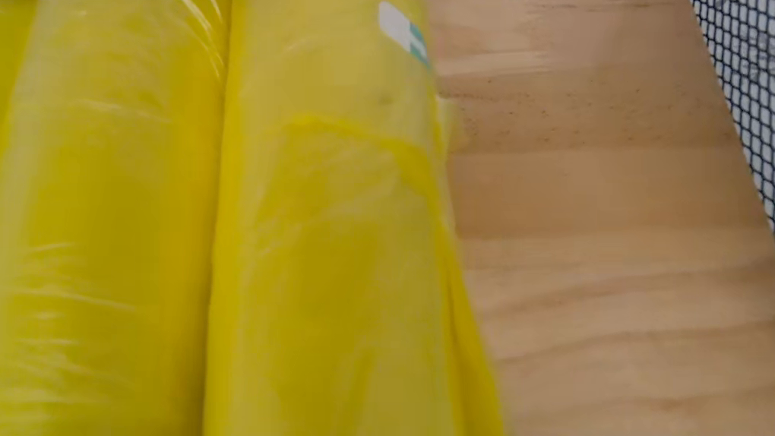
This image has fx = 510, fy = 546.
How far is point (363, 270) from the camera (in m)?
0.084
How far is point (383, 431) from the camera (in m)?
0.075
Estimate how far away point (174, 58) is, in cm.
11.4
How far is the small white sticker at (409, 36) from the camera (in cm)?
10.2
